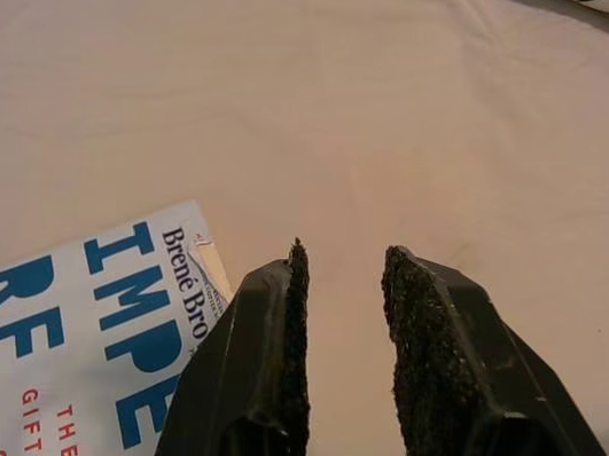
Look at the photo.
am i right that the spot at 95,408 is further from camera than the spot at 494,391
yes
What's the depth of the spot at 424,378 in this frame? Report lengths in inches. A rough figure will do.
3 inches, roughly.
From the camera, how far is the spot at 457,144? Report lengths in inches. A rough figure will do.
The camera is 13 inches from the spot at 457,144.
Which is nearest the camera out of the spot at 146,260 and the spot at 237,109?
That would be the spot at 146,260.
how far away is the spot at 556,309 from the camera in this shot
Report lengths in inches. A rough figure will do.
It's about 11 inches away.
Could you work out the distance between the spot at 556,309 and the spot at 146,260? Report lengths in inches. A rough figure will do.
Around 10 inches.
